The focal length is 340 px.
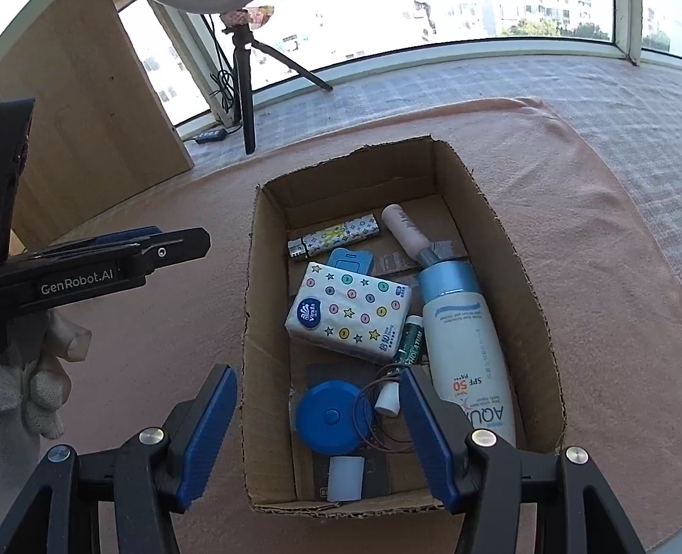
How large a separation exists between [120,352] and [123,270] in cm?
25.2

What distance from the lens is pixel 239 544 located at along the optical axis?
0.176 metres

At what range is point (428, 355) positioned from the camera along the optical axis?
21.0 cm

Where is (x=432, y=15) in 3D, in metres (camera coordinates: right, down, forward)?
(0.177, -0.474, 0.456)

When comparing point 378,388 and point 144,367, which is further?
point 144,367

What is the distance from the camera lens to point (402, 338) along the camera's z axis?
0.216m

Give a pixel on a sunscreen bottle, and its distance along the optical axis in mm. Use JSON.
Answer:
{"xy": [464, 347], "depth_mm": 188}

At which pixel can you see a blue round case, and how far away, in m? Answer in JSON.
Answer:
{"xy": [328, 416], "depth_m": 0.199}

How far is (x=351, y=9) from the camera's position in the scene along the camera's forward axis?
451 millimetres

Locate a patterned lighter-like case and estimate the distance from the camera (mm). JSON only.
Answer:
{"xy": [334, 241], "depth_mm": 287}

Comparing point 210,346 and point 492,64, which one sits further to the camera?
point 492,64

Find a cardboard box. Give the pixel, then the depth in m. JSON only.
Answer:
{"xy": [512, 298], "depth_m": 0.190}

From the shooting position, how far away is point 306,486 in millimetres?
191

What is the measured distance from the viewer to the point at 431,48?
502 millimetres

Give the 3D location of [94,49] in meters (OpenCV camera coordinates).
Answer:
(-0.366, -0.355, 0.317)

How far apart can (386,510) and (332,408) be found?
8.4cm

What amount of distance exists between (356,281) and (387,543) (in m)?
0.179

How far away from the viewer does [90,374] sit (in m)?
0.302

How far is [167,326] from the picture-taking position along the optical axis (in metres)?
0.309

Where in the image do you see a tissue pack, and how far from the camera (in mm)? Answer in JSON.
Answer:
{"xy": [348, 317], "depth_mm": 217}

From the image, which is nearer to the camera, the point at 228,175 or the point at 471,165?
the point at 471,165

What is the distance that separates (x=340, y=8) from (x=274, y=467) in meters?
0.648

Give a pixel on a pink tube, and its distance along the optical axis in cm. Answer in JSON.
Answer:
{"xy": [405, 228], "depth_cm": 26.1}
